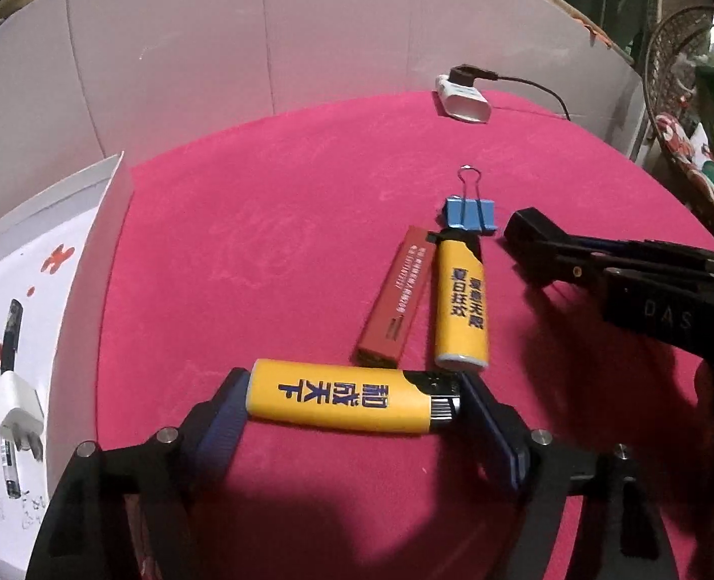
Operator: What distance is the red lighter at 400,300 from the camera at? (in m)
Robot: About 0.130 metres
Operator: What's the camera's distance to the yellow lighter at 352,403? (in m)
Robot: About 0.102 metres
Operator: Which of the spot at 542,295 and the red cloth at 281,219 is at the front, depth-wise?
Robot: The spot at 542,295
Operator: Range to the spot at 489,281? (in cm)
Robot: About 15.5 centimetres
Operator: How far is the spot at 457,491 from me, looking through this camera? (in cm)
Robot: About 9.2 centimetres
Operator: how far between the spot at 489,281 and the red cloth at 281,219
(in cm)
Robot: About 12.5 centimetres
